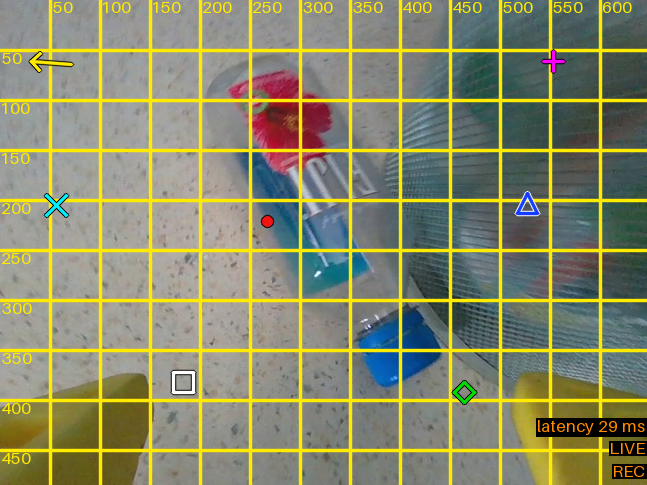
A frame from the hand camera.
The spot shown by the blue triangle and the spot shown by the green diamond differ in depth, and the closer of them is the spot shown by the blue triangle.
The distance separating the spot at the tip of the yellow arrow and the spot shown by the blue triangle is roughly twenty-seven centimetres.
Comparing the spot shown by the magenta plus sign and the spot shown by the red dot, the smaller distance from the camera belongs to the spot shown by the magenta plus sign.
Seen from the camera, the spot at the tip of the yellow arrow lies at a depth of twenty-three centimetres.
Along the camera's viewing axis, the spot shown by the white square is seventeen centimetres out.
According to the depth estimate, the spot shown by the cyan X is nineteen centimetres from the camera.
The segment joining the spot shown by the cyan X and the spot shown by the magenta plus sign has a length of twenty-one centimetres.
